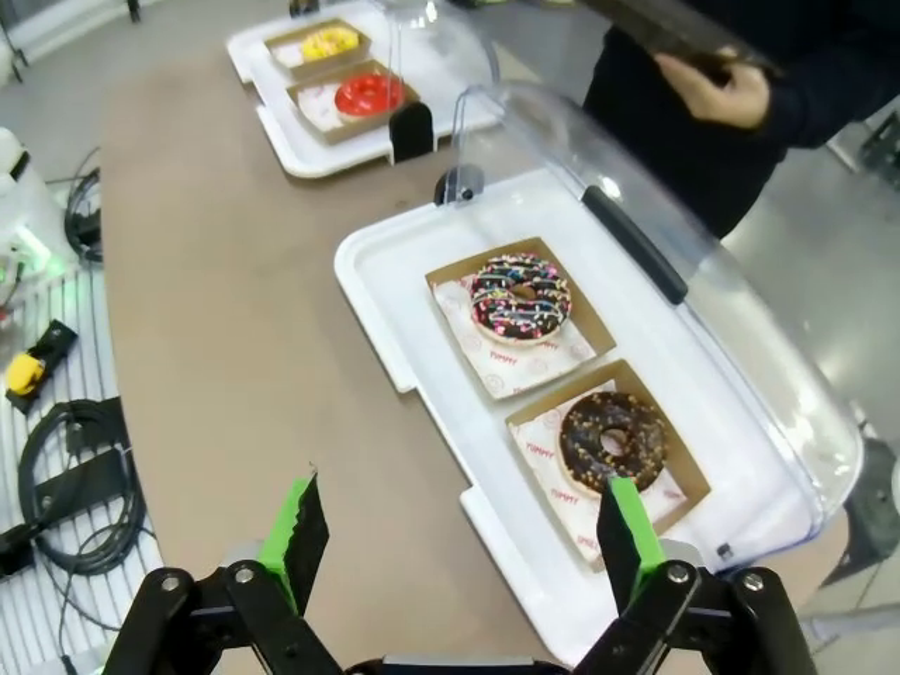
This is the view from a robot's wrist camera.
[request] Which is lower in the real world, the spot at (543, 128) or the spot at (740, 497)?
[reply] spot at (740, 497)
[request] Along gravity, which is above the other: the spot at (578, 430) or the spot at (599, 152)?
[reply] spot at (599, 152)
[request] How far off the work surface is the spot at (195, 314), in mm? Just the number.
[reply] 0
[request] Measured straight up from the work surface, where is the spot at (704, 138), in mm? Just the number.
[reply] 72
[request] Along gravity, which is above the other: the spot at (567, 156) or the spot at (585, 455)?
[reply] spot at (567, 156)
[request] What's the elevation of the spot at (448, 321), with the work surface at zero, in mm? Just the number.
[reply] 21
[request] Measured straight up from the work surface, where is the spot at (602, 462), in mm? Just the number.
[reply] 33
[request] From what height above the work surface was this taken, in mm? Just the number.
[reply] 417
